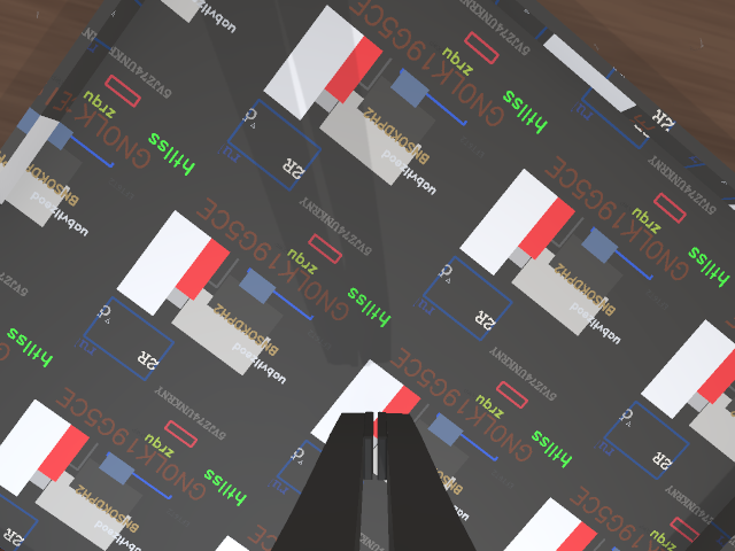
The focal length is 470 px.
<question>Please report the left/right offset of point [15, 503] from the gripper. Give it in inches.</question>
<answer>Left 4.5 in.</answer>
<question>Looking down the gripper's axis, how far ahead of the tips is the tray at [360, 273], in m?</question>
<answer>0.015 m.</answer>
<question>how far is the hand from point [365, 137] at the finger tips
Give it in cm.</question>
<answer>8.5 cm.</answer>
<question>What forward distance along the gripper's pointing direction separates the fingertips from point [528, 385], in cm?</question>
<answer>1.6 cm.</answer>
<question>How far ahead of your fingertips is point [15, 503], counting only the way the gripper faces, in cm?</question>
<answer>1.0 cm.</answer>
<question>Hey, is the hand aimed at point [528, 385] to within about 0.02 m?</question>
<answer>No.</answer>
